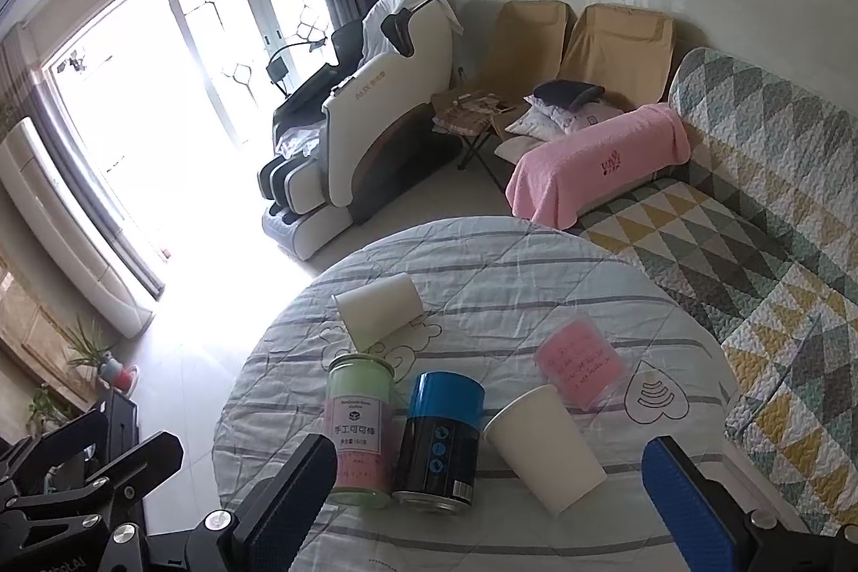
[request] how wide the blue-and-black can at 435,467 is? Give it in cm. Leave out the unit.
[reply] 6.2
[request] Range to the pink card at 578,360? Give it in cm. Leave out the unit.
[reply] 32.2
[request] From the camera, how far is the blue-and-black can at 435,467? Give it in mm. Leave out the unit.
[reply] 280
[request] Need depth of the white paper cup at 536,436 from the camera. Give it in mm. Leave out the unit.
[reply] 283
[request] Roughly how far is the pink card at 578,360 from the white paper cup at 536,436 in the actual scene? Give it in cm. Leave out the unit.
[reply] 7.9
